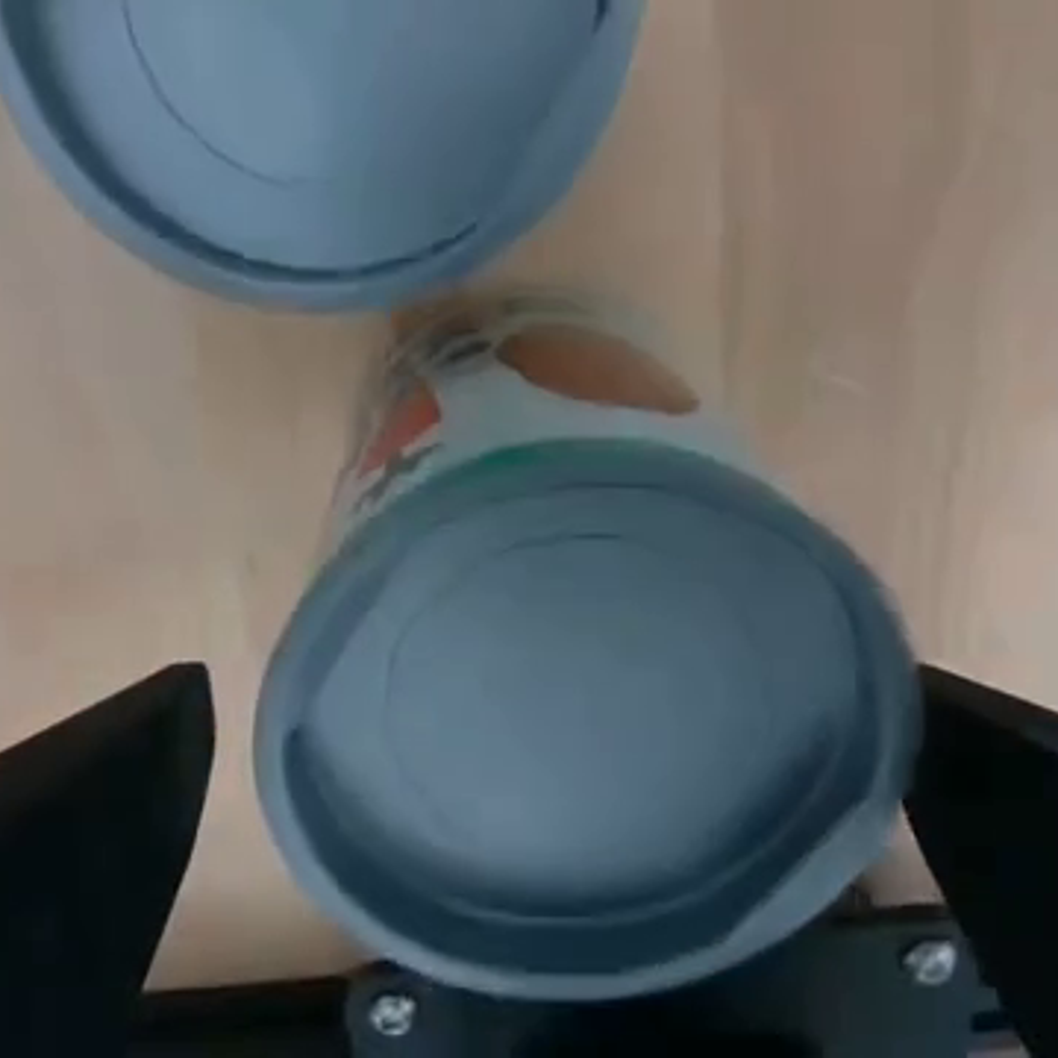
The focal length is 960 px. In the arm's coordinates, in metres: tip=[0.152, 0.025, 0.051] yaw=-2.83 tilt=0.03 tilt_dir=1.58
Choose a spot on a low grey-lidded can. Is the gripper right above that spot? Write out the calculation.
Low grey-lidded can: at (586, 709)
Spot straight below the gripper: (563, 695)
Offset right in the image ~ 0.001 m
Offset up in the image ~ 0.008 m
Image right, in the arm's axes = (cos(yaw), sin(yaw)) = (cos(-2.83), sin(-2.83)) = (-0.952, -0.307)
Image up, in the arm's axes = (-sin(yaw), cos(yaw)) = (0.307, -0.952)
Move = offset right * image right + offset up * image up = 0.001 * (-0.952, -0.307) + 0.008 * (0.307, -0.952) = (0.002, -0.008) m
Target = tip + move = (0.152, 0.025) + (0.002, -0.008) = (0.154, 0.017) m
Distance to move = sqrt(0.002**2 + (-0.008)**2) = 0.008 m
Lined up (within 0.02 m)? 0.008 < 0.02, so yes
